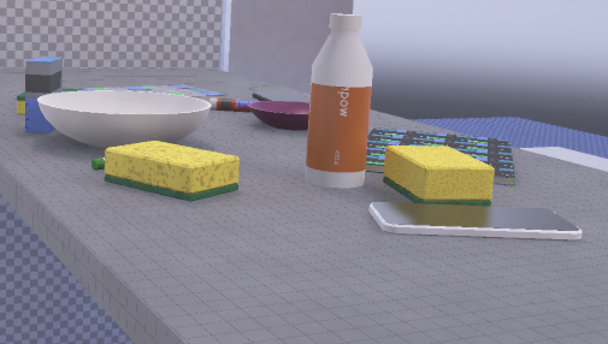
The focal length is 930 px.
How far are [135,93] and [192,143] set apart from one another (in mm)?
116

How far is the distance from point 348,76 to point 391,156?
3.65 inches

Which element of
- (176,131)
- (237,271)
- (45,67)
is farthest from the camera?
(45,67)

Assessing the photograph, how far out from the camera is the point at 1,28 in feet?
5.648

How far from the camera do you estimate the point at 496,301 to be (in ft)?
1.941

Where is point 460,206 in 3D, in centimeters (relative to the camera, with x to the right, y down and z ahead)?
(13.4, 2.9, 80.6)

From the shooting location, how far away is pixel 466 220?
0.757 m

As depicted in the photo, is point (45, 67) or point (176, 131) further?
point (45, 67)

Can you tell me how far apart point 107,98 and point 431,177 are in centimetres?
46.7

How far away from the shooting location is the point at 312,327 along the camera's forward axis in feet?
1.716

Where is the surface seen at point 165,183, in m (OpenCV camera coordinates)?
(-0.121, 0.010, 0.803)

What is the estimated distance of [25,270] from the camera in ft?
6.048

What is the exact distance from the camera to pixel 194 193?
0.795 meters

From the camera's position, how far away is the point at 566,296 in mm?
611

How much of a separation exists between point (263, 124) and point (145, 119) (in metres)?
0.312

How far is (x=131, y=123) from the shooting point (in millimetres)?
946

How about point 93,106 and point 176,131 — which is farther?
point 93,106
